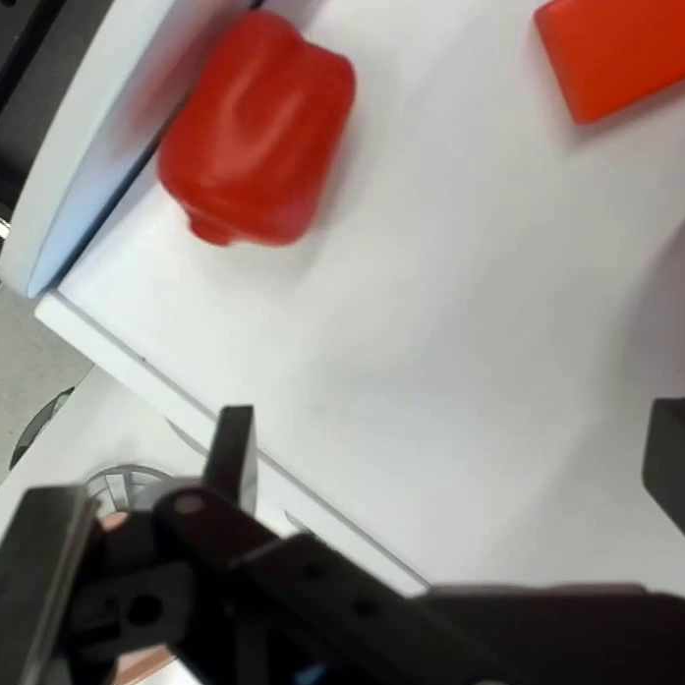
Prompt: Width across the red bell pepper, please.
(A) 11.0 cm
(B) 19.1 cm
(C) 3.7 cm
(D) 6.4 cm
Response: (C) 3.7 cm

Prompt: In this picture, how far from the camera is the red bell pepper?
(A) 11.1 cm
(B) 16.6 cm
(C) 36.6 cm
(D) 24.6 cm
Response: (B) 16.6 cm

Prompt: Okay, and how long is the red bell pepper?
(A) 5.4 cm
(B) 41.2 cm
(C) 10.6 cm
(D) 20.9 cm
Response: (A) 5.4 cm

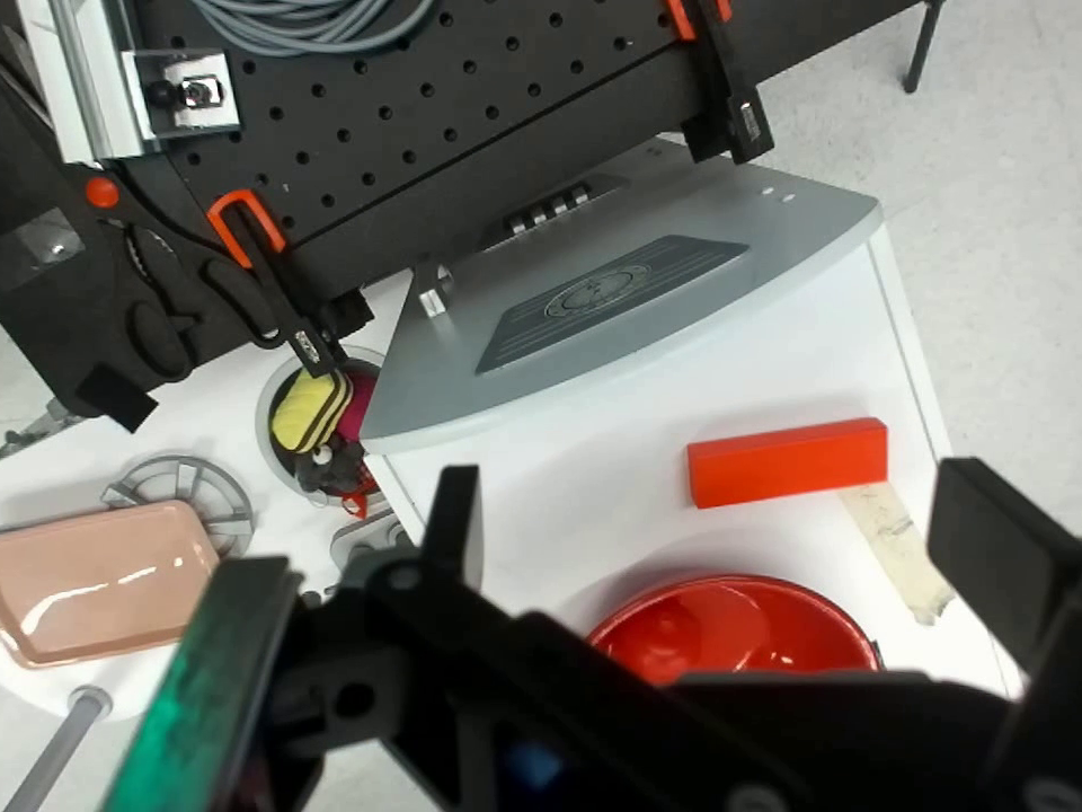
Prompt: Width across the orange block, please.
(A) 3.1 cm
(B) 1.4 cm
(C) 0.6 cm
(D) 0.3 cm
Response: (A) 3.1 cm

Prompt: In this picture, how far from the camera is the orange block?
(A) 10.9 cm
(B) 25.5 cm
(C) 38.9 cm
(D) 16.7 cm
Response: (C) 38.9 cm

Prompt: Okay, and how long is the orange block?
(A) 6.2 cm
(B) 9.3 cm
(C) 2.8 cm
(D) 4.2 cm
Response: (B) 9.3 cm

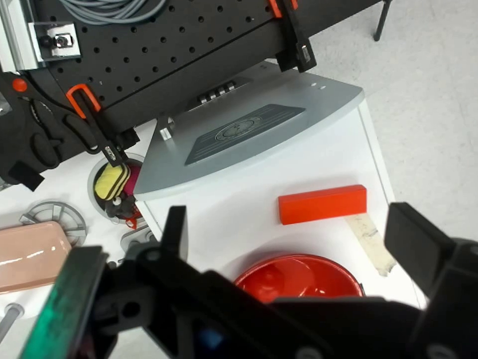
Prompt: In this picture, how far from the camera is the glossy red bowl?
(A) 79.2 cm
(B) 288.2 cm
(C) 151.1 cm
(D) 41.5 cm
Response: (D) 41.5 cm

